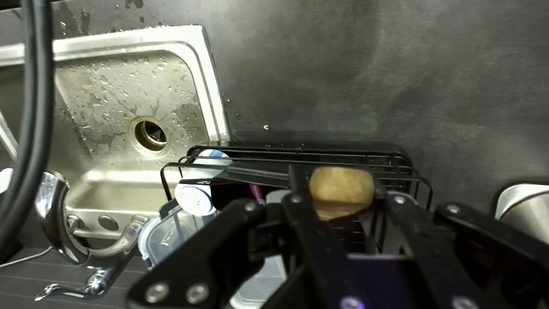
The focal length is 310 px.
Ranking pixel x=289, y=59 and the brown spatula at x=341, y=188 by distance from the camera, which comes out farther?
pixel x=289, y=59

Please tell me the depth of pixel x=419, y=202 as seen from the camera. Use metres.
0.50

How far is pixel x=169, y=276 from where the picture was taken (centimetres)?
8

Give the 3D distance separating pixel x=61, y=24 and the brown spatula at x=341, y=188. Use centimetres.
60

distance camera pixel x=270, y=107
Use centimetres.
53

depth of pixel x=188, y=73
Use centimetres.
67

